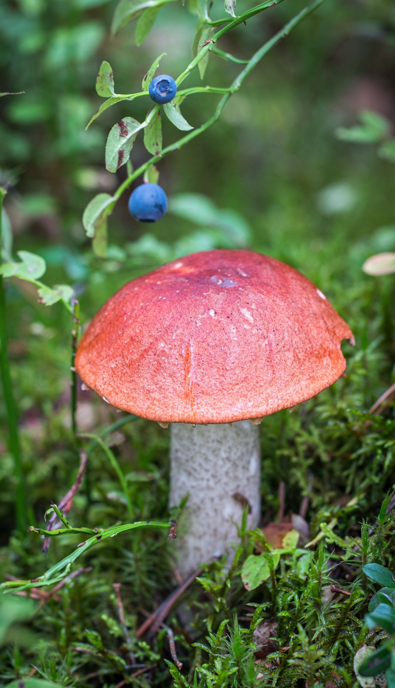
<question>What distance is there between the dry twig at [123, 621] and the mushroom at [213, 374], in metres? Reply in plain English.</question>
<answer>They're about 0.071 m apart.</answer>
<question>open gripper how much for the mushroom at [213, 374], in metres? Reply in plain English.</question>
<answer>The mushroom at [213, 374]: about 0.070 m.</answer>
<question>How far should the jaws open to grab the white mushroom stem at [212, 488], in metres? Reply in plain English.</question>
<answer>Just about 0.023 m.</answer>
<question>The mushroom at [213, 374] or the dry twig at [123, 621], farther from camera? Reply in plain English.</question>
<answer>Probably the dry twig.</answer>
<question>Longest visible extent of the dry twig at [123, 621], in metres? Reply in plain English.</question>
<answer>About 0.021 m.</answer>
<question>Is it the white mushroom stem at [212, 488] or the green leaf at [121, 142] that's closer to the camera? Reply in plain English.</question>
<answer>The green leaf is nearer the lens.</answer>
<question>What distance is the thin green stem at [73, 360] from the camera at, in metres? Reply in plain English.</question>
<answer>0.139 m from the camera.</answer>
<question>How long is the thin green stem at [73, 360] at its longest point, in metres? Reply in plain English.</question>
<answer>Best guess, 0.033 m.</answer>
